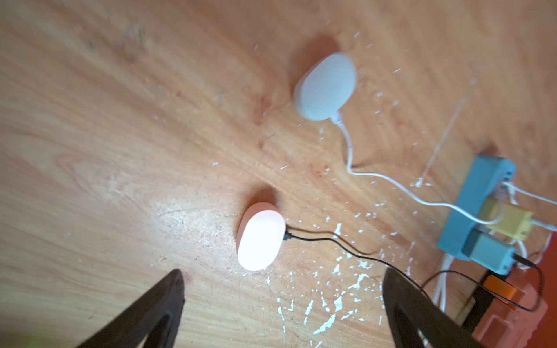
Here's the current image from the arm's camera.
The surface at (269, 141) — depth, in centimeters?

18.9 cm

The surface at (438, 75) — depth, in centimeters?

24.5 cm

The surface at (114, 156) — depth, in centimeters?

14.9 cm

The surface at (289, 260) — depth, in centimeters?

23.0 cm

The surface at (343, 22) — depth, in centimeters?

18.8 cm

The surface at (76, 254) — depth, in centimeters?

15.5 cm

